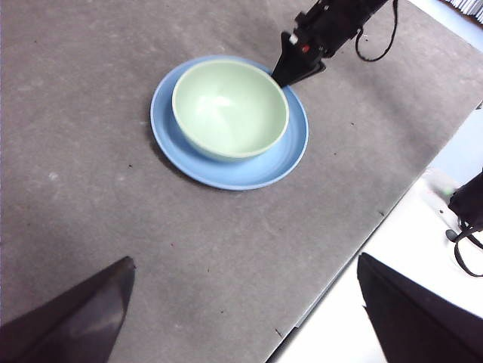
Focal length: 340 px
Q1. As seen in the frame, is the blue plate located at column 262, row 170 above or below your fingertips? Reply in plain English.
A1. In the frame, the blue plate located at column 262, row 170 is above the fingertips.

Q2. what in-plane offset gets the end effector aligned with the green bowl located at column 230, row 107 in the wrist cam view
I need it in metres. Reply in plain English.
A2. 0.024 m left and 0.001 m up.

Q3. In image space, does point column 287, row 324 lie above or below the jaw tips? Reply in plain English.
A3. Point column 287, row 324 appears below the jaw tips in the 2D image.

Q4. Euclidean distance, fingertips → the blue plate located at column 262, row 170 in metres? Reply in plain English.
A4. approx 0.322 m

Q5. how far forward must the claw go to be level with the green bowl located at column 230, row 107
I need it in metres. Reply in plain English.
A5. The green bowl located at column 230, row 107: 0.379 m.

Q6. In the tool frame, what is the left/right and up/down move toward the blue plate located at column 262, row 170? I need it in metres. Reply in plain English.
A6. Go 0.018 m right and 0.070 m down.

